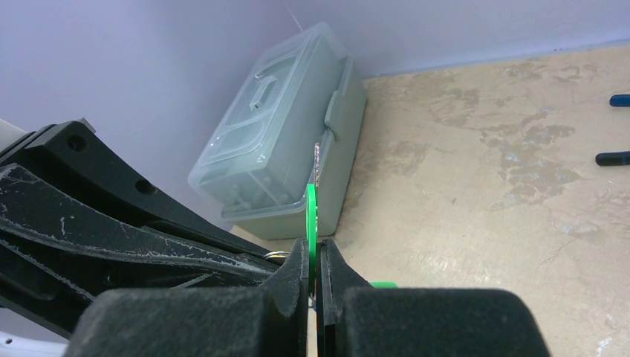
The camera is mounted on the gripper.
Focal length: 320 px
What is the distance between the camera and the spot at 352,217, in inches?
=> about 23.1 inches
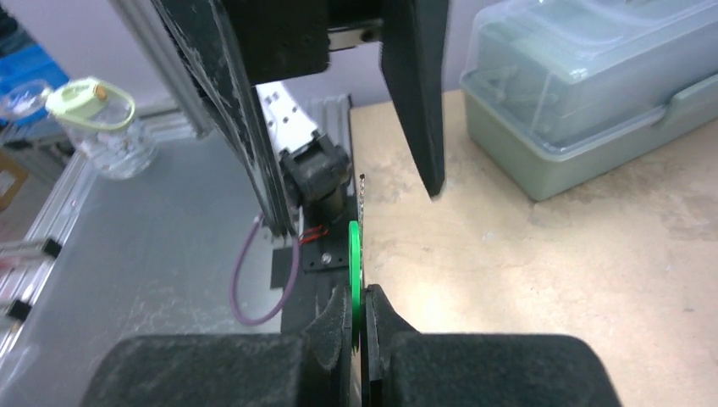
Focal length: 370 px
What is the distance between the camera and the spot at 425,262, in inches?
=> about 20.0 inches
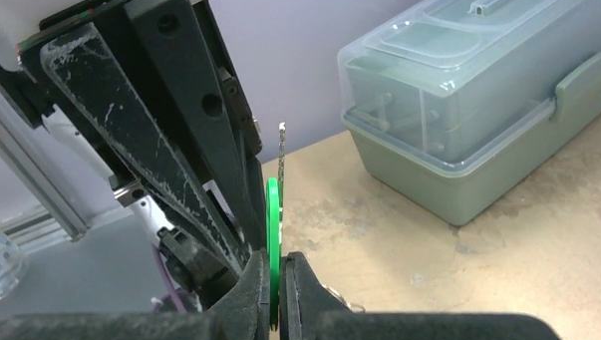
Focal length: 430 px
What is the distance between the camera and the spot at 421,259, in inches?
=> about 21.3 inches
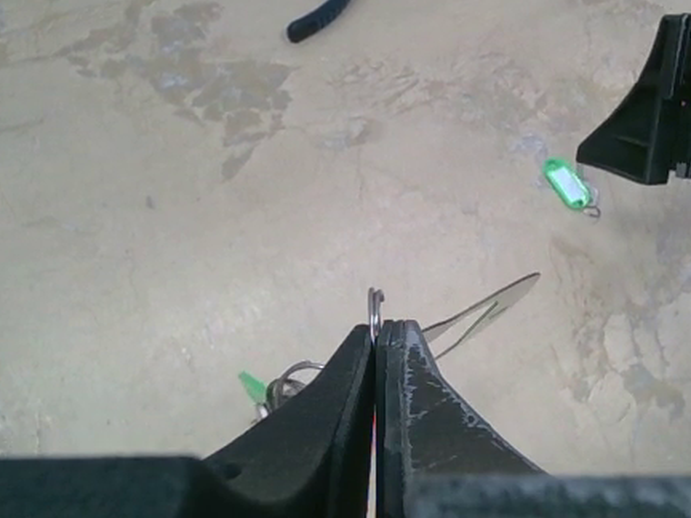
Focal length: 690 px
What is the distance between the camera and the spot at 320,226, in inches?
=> about 19.6 inches
